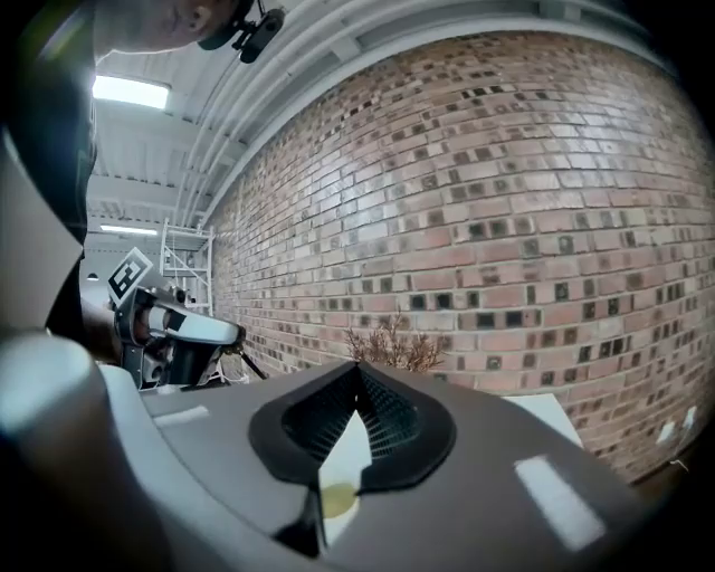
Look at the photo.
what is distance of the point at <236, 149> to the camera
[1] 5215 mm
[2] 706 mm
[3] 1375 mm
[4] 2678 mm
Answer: 3
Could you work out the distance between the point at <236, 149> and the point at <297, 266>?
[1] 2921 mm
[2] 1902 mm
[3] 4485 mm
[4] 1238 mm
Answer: 2
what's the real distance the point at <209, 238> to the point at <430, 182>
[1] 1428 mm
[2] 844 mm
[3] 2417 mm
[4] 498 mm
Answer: 3
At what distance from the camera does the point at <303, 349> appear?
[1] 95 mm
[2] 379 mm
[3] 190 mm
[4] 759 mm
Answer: 4
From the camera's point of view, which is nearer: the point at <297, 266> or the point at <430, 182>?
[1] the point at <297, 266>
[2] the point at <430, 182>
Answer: 2
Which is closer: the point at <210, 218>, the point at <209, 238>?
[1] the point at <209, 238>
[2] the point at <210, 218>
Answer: 1
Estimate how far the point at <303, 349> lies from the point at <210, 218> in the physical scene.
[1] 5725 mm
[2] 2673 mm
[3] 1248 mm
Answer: 2
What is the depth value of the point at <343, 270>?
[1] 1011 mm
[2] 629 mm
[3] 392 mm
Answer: 2
